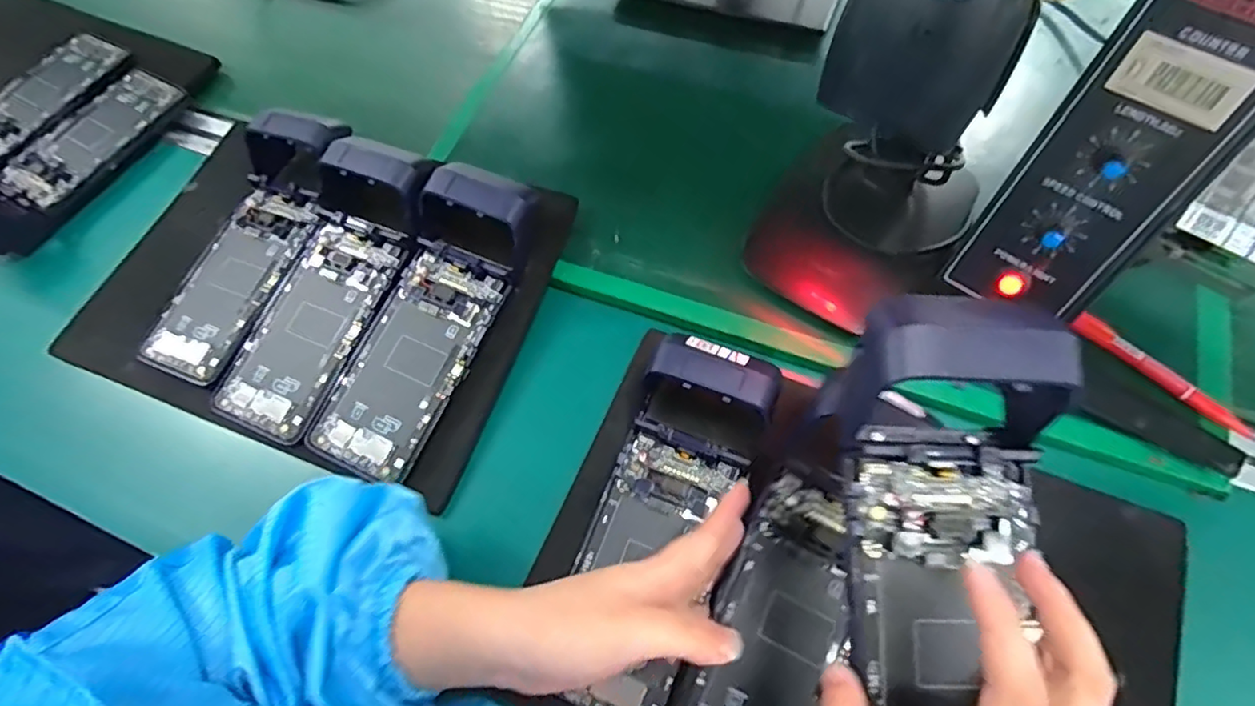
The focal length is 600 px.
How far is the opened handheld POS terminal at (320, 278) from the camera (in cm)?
44.5
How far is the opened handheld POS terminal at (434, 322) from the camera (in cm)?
42.2
